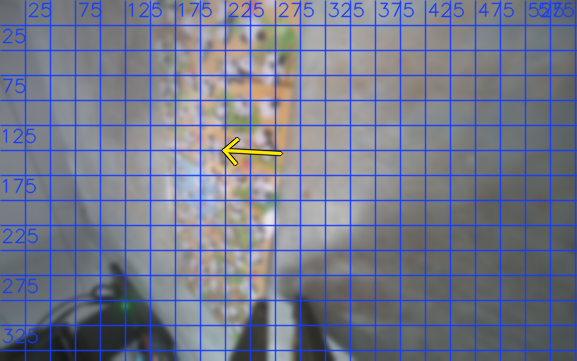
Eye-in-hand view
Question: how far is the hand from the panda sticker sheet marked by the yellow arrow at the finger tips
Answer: approximately 7.5 cm

